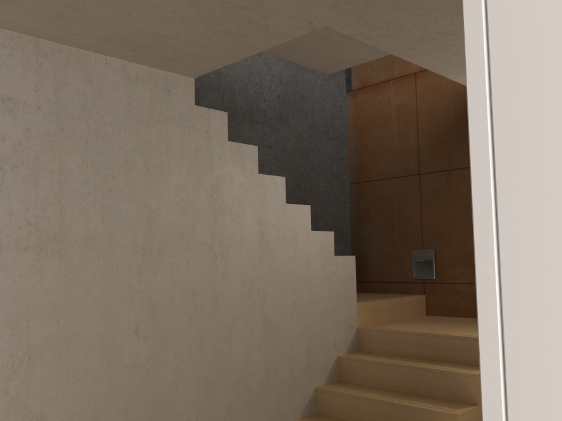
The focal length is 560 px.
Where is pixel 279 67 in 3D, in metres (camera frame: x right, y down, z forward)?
(-0.01, -1.27, 5.02)

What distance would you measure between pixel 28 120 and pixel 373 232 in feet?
11.6

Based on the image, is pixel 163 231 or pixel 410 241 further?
pixel 410 241

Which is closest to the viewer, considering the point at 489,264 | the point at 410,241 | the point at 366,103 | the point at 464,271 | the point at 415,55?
the point at 489,264

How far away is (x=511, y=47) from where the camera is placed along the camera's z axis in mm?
470

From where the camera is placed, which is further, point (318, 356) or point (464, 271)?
point (464, 271)

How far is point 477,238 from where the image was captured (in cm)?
48

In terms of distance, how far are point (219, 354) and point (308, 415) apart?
0.92 metres

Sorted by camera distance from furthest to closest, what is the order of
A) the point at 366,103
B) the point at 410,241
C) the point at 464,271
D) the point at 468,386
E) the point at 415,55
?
the point at 366,103 > the point at 410,241 > the point at 464,271 > the point at 468,386 > the point at 415,55

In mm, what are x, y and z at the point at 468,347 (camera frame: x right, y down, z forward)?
(1209, 884, 3616)

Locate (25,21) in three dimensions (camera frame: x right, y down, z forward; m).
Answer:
(-1.13, -0.83, 2.47)

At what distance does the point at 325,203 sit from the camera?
5.32 metres

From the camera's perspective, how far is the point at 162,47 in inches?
111

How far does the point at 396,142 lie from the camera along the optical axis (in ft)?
17.2

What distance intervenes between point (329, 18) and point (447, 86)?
269cm

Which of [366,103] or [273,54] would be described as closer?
[273,54]

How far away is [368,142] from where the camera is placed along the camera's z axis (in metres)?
5.47

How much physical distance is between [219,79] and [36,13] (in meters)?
2.18

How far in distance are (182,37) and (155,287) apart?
1298 millimetres

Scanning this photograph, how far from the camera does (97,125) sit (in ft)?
9.29

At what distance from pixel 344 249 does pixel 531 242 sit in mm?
5066

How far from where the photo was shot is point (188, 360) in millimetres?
3117

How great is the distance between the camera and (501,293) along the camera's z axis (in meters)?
0.47
